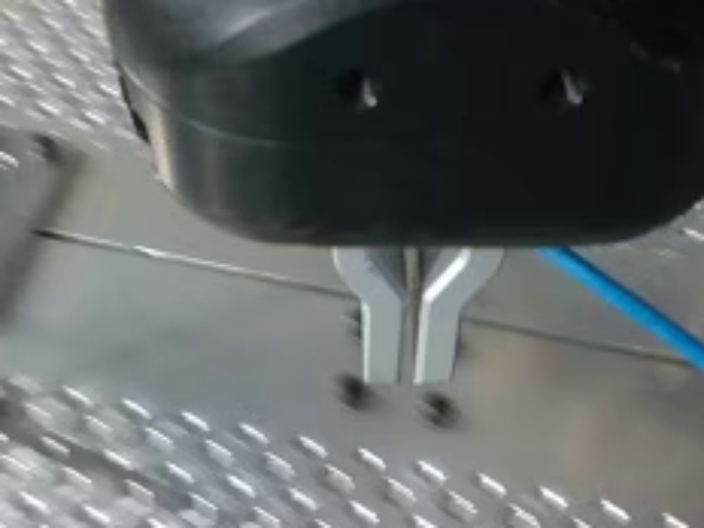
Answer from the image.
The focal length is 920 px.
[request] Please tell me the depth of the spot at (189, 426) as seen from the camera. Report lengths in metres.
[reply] 0.307 m
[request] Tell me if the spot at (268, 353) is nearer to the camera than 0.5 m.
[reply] Yes
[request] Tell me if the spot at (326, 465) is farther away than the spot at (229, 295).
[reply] No
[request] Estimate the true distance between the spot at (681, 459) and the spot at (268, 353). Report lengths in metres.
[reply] 0.149 m
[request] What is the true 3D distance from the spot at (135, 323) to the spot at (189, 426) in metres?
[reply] 0.049 m
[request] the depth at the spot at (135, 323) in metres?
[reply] 0.333 m
